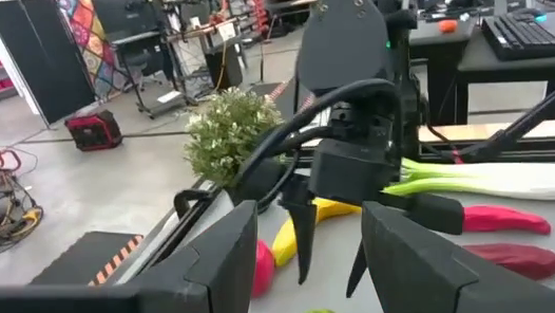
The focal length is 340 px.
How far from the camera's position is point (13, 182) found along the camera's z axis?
288.8 centimetres

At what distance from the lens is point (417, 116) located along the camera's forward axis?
0.582 metres

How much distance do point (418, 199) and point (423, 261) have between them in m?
0.219

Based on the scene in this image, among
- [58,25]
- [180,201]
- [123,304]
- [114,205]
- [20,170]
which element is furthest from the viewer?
[58,25]

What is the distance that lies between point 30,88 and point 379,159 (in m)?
5.234

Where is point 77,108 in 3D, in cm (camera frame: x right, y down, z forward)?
(-283.0, -68.0, 482.0)

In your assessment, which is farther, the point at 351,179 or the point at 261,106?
the point at 261,106

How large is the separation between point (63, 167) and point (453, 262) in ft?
13.012

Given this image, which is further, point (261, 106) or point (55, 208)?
point (55, 208)

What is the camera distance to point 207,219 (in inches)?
25.23

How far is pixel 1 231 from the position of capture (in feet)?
7.944

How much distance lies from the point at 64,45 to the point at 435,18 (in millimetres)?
5009

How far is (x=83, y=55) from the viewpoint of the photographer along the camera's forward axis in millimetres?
4831

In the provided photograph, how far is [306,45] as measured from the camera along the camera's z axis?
23.6 cm

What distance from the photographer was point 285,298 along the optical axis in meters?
0.446

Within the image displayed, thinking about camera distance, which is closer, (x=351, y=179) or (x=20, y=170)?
(x=351, y=179)

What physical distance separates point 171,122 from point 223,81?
0.899 metres

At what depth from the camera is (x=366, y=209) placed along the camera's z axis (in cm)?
9.8

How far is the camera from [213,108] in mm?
541

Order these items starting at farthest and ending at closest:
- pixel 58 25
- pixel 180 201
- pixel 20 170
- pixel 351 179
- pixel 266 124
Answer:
pixel 58 25, pixel 20 170, pixel 180 201, pixel 266 124, pixel 351 179

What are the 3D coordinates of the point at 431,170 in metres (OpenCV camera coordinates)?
(0.265, 0.024, 0.586)

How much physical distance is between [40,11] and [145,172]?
10.252 ft

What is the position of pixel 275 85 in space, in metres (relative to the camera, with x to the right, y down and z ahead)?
(-0.019, -0.839, 4.032)
